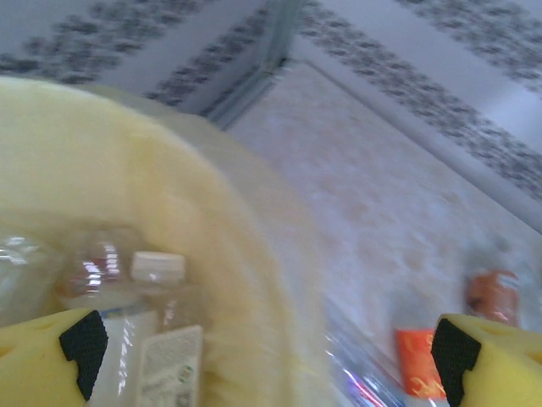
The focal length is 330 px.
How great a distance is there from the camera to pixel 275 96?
57.0cm

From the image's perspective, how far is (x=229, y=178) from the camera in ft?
0.521

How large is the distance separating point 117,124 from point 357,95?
520 millimetres

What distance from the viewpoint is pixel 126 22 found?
0.302m

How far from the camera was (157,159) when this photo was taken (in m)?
0.186

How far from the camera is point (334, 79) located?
611mm

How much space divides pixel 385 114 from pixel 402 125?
3.5 cm

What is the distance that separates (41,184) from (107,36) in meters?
0.153

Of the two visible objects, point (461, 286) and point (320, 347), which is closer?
point (320, 347)

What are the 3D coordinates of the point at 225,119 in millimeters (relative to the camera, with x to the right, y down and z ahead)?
(-65, -142, 545)

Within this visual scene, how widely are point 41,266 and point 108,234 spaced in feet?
0.173

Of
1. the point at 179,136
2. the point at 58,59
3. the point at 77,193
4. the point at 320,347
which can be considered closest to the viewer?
the point at 320,347

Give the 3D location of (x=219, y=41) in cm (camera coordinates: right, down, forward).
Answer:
(-6.4, -23.1, 46.5)

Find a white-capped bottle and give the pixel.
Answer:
(157, 267)

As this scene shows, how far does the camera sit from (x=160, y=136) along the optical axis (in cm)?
16.7

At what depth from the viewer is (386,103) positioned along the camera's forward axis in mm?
585

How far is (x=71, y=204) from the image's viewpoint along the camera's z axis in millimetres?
248
